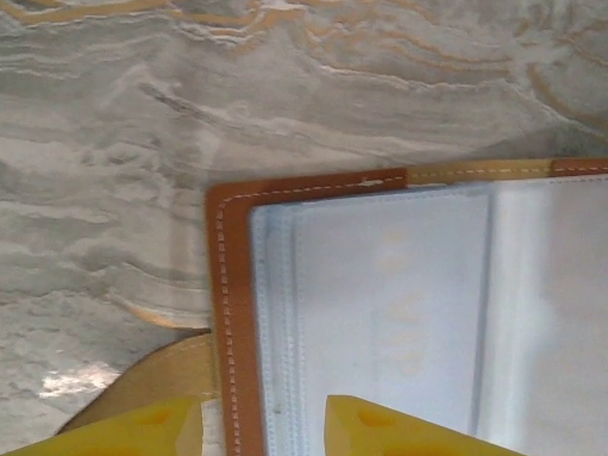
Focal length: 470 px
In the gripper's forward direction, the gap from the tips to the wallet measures 0.047m.
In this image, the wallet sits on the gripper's right.
